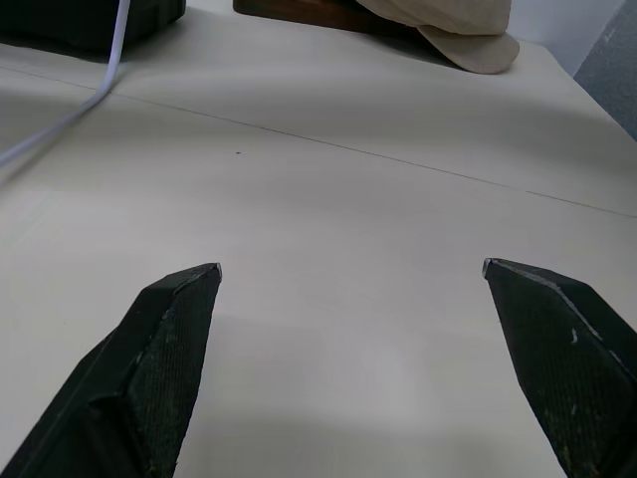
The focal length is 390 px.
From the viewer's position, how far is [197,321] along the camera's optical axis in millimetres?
84

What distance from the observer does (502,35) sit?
1.537ft

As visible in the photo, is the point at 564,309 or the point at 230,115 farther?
the point at 230,115

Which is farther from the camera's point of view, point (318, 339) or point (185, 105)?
point (185, 105)

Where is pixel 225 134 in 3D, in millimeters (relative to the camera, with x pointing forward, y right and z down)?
(266, -60, -70)

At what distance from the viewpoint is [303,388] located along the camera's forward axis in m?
0.136

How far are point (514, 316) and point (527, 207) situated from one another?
0.644 ft

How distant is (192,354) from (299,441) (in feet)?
0.197

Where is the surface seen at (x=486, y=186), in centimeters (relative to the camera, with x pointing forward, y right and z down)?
(26.8, 11.8, -3.6)

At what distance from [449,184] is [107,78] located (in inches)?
10.45

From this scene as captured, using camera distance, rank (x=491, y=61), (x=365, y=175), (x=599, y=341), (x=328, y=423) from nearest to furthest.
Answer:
1. (x=599, y=341)
2. (x=328, y=423)
3. (x=365, y=175)
4. (x=491, y=61)

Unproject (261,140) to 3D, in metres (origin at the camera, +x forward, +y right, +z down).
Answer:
(0.267, -0.036, -0.067)

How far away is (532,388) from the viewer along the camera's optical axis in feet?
0.260

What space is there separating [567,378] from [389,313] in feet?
0.325

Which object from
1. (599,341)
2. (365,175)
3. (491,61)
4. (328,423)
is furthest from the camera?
(491,61)

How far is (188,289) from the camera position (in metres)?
0.079

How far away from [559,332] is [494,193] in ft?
0.692

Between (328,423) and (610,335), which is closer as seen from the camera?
(610,335)

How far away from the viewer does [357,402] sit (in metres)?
0.137

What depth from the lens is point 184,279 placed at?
0.083 meters

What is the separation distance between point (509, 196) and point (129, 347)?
0.261 meters

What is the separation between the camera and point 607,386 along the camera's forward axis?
0.197ft

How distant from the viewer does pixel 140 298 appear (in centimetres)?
7.3
